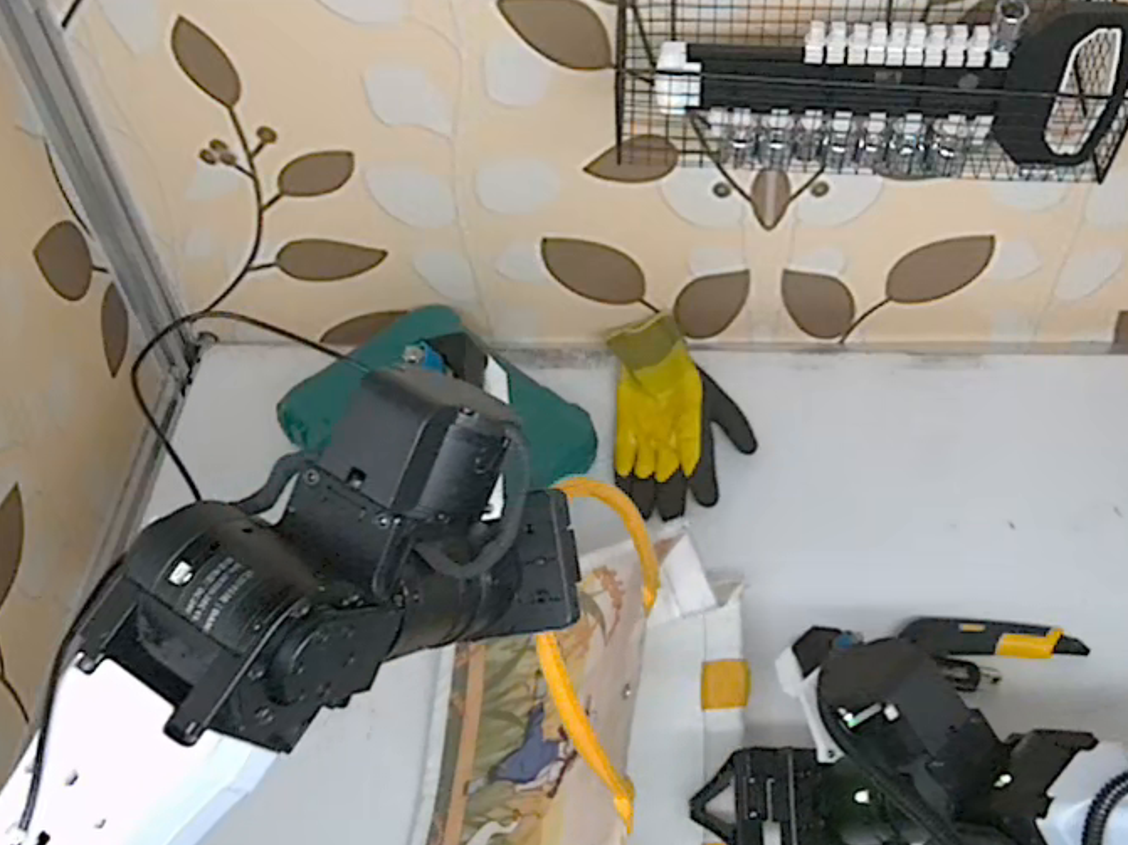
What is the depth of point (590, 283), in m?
1.20
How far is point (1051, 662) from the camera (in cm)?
99.5
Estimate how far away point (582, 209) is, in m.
1.13
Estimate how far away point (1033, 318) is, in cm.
123.3
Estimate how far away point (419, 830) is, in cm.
90.9
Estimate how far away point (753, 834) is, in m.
0.79
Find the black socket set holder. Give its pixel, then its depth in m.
(1051, 79), 0.848 m
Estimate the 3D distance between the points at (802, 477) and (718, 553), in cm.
12.4
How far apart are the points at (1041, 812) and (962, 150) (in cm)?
48.4
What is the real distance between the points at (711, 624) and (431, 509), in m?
0.49
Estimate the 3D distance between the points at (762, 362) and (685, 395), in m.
0.11
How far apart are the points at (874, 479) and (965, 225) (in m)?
0.25
